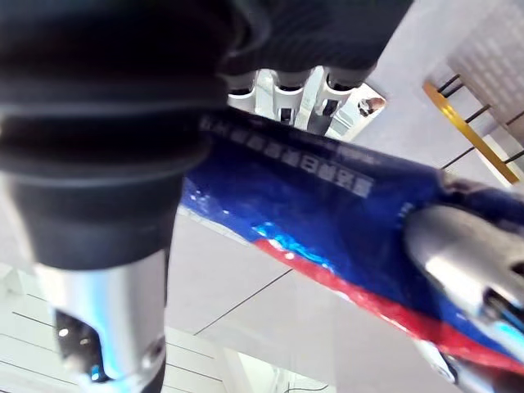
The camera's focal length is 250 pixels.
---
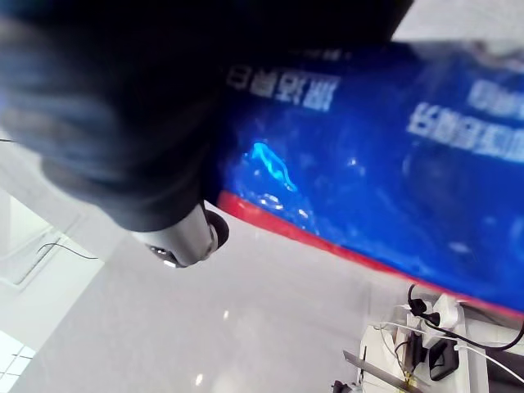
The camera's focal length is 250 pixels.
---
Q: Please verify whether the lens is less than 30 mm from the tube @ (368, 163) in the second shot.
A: No.
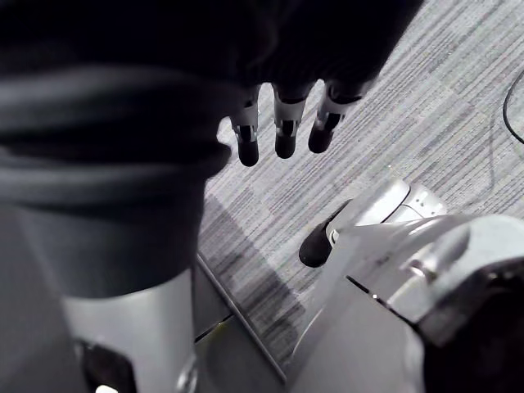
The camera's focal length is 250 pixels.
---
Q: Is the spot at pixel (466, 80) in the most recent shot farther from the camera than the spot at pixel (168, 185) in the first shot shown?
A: Yes.
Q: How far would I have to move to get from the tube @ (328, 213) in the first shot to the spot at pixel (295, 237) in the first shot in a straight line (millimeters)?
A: 16
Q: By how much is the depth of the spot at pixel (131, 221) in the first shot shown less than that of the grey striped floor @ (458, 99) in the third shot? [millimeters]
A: 444
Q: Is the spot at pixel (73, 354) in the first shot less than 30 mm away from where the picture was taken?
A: No.
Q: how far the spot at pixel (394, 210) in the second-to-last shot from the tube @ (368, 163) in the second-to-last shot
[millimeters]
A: 13
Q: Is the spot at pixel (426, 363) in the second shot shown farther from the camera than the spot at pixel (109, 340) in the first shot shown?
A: Yes.
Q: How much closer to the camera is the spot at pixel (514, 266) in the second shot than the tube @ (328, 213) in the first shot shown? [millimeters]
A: 43
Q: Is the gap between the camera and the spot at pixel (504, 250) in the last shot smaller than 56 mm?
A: No.
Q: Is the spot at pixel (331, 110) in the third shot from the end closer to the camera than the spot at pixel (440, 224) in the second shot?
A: No.
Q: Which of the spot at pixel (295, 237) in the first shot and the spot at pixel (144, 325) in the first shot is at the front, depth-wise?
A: spot at pixel (144, 325) in the first shot
